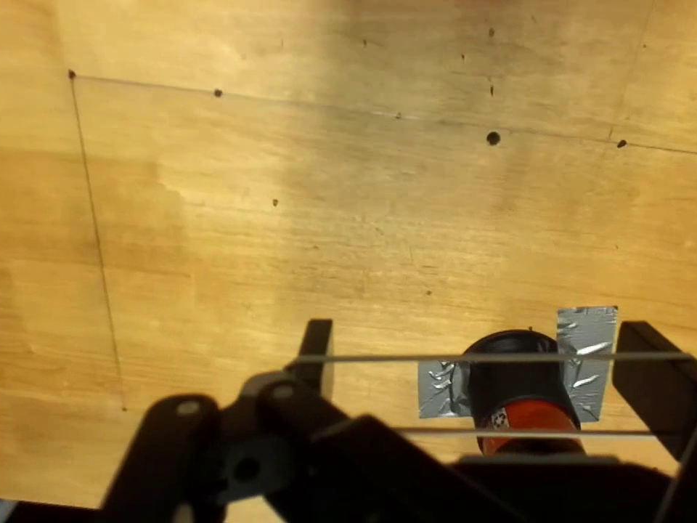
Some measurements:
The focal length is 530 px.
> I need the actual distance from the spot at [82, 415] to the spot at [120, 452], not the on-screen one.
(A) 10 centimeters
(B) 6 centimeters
(B)
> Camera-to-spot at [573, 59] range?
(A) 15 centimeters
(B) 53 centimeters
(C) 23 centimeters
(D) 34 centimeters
(D)
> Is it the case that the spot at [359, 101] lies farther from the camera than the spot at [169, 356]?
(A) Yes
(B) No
(B)
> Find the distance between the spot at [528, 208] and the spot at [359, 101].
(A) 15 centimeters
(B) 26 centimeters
(A)
